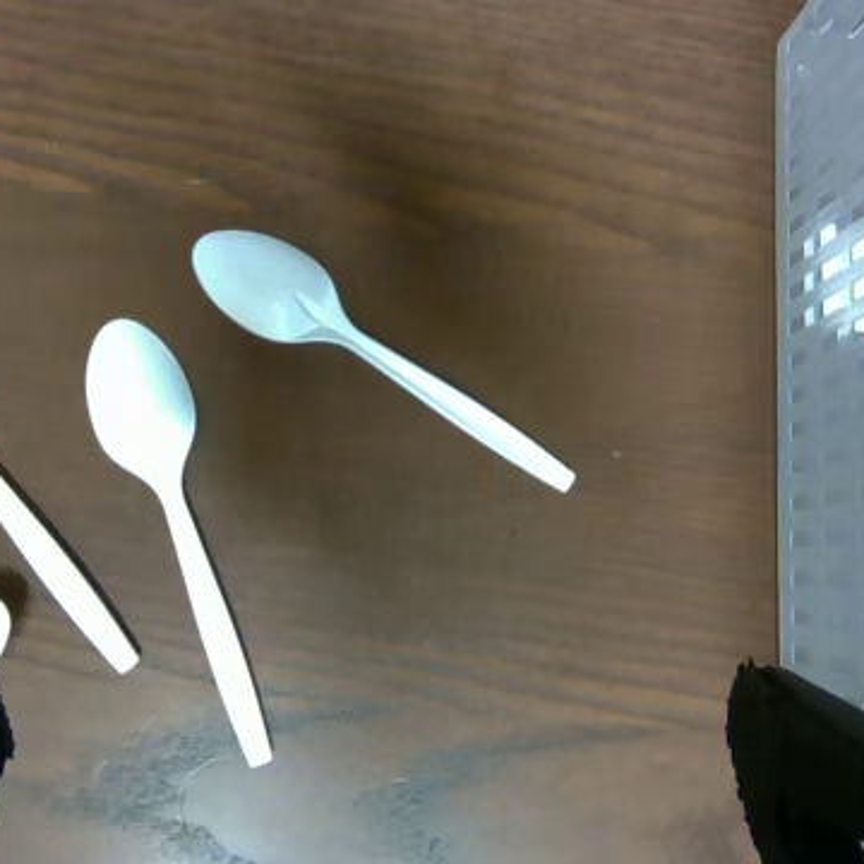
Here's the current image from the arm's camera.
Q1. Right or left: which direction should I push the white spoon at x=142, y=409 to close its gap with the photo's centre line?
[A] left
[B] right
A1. B

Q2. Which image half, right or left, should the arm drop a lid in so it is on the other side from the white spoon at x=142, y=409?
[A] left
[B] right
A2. B

